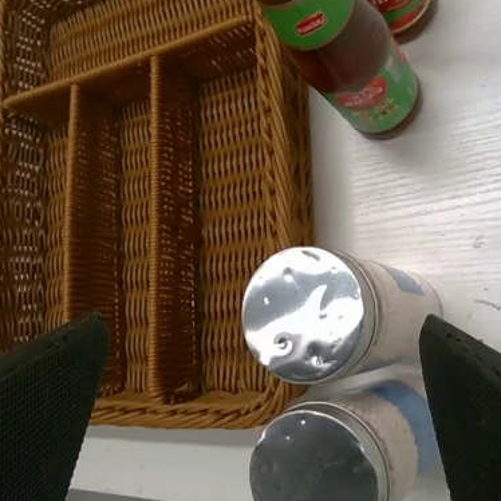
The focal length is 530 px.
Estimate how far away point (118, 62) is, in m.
0.40
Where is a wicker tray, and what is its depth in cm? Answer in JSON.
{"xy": [121, 81], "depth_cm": 42.1}
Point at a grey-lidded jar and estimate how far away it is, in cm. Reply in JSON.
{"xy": [330, 315], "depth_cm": 21.1}
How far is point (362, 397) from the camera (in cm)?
23.2
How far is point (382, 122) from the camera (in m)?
0.33
